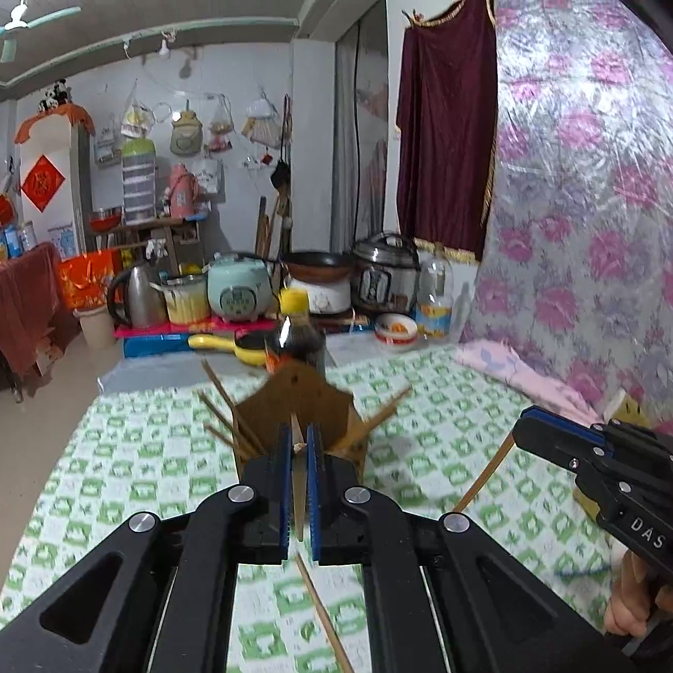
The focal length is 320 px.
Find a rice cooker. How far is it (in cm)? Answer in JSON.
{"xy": [241, 295], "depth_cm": 97.9}
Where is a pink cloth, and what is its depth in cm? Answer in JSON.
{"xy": [492, 358], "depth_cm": 68.5}
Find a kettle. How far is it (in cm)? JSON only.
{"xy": [143, 307], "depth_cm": 99.7}
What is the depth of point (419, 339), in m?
0.884
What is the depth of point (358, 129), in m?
1.968
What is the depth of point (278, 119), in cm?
193.2
